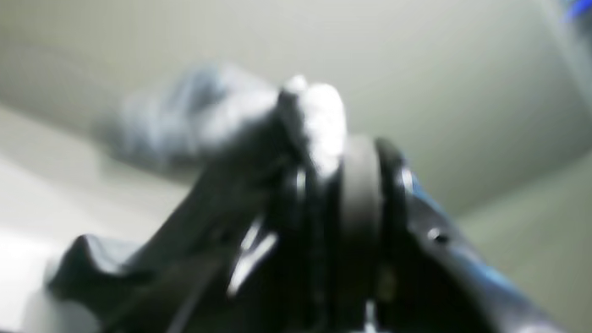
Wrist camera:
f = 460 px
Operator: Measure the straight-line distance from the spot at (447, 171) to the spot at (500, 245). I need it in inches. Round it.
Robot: 11 inches.
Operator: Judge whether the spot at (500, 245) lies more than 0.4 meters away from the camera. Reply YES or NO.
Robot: YES.
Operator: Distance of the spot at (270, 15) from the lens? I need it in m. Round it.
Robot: 0.44 meters.
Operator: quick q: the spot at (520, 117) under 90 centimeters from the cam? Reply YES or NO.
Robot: YES.
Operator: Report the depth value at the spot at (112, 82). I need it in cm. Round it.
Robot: 47 centimeters.
